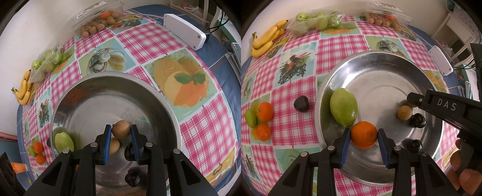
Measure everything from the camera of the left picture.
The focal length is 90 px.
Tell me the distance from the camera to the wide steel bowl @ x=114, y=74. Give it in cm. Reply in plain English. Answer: The camera is separated from the wide steel bowl @ x=114, y=74 by 13.1 centimeters.
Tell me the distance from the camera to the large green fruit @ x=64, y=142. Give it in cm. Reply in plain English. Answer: The camera is separated from the large green fruit @ x=64, y=142 by 13.6 centimeters.
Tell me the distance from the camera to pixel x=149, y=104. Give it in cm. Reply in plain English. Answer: The camera is separated from pixel x=149, y=104 by 12.2 centimeters.
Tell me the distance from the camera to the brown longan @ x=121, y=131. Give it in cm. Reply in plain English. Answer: The camera is separated from the brown longan @ x=121, y=131 by 11.5 centimeters.
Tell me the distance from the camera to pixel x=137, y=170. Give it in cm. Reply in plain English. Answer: The camera is separated from pixel x=137, y=170 by 11.5 centimeters.
